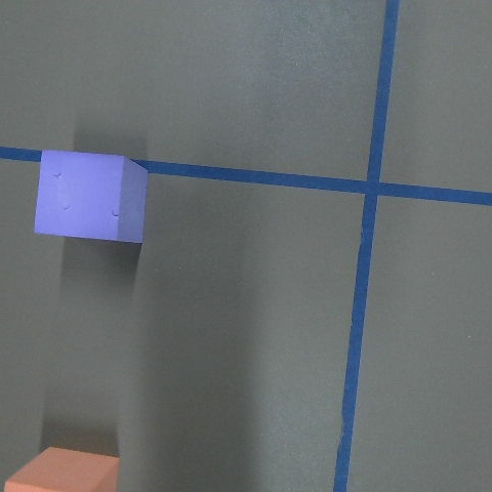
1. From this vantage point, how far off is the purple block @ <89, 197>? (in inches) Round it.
13 in
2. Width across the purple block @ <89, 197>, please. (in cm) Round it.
8 cm
